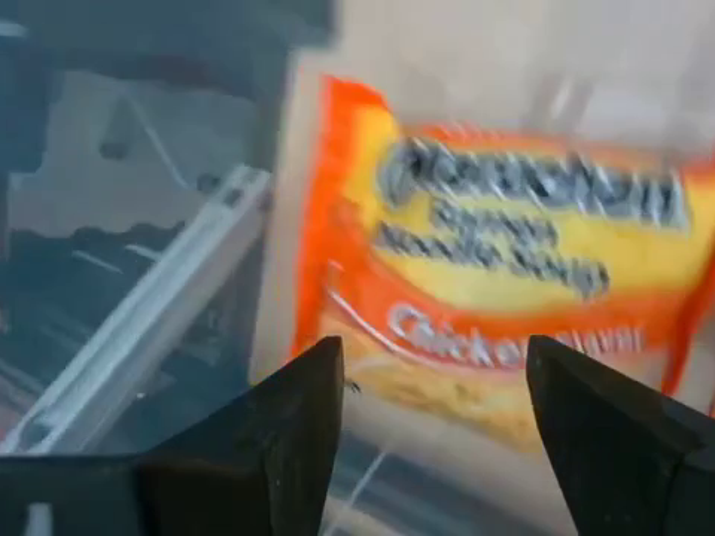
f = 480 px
**Question:** nearer the camera? the point at 331,173 or the point at 133,166
**Answer:** The point at 331,173 is closest.

**Question:** Length of the straight line joining the point at 331,173 and the point at 635,466, in cm?
**Answer:** Estimated: 15 cm.

**Question:** Check whether the distance from the camera to the point at 635,466 is below 10 cm. Yes or no?
**Answer:** Yes.

**Question:** Measured from the camera, is the point at 154,78 farther than the point at 388,168? Yes or no?
**Answer:** Yes.

**Question:** Is it more than 30 cm from the camera to the point at 376,244? Yes or no?
**Answer:** No.

**Question:** depth of the point at 343,258
Report lengths in cm.
**Answer:** 19 cm from the camera.

